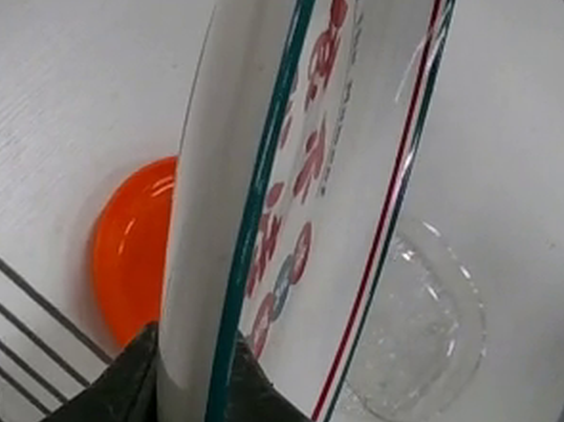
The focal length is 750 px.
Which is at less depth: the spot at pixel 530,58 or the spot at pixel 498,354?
spot at pixel 498,354

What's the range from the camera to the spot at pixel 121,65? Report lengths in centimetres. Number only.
49.5

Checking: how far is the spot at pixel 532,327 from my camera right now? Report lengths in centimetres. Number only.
62.8

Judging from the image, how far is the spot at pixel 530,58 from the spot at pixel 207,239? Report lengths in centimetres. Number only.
69.3

